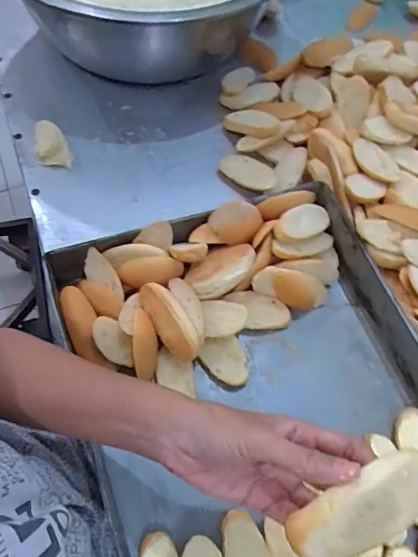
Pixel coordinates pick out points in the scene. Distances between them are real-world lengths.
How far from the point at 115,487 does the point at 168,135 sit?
490 millimetres

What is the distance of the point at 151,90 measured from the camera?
2.292 feet

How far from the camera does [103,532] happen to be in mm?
403

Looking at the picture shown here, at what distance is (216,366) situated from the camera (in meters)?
0.495

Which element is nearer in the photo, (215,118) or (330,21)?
(215,118)

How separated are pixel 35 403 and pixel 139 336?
16.4 cm

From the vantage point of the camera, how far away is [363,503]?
24.8cm

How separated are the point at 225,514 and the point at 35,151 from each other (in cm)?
52.9

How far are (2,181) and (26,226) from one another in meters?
0.665

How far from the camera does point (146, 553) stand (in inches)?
15.35

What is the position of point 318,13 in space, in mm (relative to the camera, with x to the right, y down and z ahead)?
(197, -483, 882)

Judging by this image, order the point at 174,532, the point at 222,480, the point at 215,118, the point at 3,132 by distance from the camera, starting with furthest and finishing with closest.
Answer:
the point at 3,132
the point at 215,118
the point at 174,532
the point at 222,480

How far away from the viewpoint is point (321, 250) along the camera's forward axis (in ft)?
1.836

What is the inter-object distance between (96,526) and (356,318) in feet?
1.258

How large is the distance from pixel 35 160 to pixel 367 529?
0.588m

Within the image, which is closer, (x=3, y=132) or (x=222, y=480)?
(x=222, y=480)

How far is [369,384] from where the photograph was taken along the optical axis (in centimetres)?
51.4

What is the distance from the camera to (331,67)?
0.720 metres

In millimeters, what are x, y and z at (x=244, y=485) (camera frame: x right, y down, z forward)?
(25, 147, 299)

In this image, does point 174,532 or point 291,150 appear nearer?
point 174,532

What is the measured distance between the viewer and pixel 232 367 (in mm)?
492

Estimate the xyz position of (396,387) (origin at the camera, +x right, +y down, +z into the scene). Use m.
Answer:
(0.214, 0.128, 0.512)

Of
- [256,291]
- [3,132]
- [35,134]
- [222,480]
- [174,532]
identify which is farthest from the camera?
[3,132]
